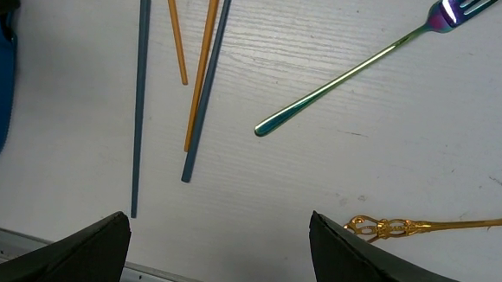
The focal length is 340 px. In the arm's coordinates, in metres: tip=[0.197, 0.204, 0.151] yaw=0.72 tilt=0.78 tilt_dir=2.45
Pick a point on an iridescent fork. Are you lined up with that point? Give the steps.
Iridescent fork: at (462, 4)
Where the gripper would land if it went straight down: (252, 183)
Offset right in the picture ≈ 0.153 m
Offset up in the picture ≈ 0.135 m
Picture right, in the arm's axes = (cos(yaw), sin(yaw)) = (cos(0.72), sin(0.72)) = (0.752, 0.659)
Picture up, in the arm's axes = (-sin(yaw), cos(yaw)) = (-0.659, 0.752)
Move = offset right × picture right + offset up × picture up = 0.153 × (0.752, 0.659) + 0.135 × (-0.659, 0.752) = (0.026, 0.202) m
Target = tip + move = (0.197, 0.204) + (0.026, 0.202) = (0.223, 0.406) m
Length of the move = √(0.026² + 0.202²) = 0.204 m
Lined up (within 0.02 m)? 0.204 ≥ 0.02, so no
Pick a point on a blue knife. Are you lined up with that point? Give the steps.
Blue knife: at (4, 35)
Where the gripper would land if it went straight down: (252, 183)
Offset right in the picture ≈ -0.220 m
Offset up in the picture ≈ 0.129 m
Picture right, in the arm's axes = (cos(yaw), sin(yaw)) = (cos(0.72), sin(0.72)) = (0.752, 0.659)
Picture up, in the arm's axes = (-sin(yaw), cos(yaw)) = (-0.659, 0.752)
Move = offset right × picture right + offset up × picture up = -0.220 × (0.752, 0.659) + 0.129 × (-0.659, 0.752) = (-0.250, -0.048) m
Target = tip + move = (0.197, 0.204) + (-0.250, -0.048) = (-0.053, 0.156) m
Length of the move = √((-0.250)² + (-0.048)²) = 0.255 m
Lined up (within 0.02 m)? 0.255 ≥ 0.02, so no
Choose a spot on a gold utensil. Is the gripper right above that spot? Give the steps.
Gold utensil: at (366, 226)
Where the gripper would land if it went straight down: (252, 183)
Offset right in the picture ≈ 0.096 m
Offset up in the picture ≈ -0.033 m
Picture right, in the arm's axes = (cos(yaw), sin(yaw)) = (cos(0.72), sin(0.72)) = (0.752, 0.659)
Picture up, in the arm's axes = (-sin(yaw), cos(yaw)) = (-0.659, 0.752)
Move = offset right × picture right + offset up × picture up = 0.096 × (0.752, 0.659) + (-0.033) × (-0.659, 0.752) = (0.094, 0.038) m
Target = tip + move = (0.197, 0.204) + (0.094, 0.038) = (0.291, 0.242) m
Length of the move = √(0.094² + 0.038²) = 0.101 m
Lined up (within 0.02 m)? 0.101 ≥ 0.02, so no
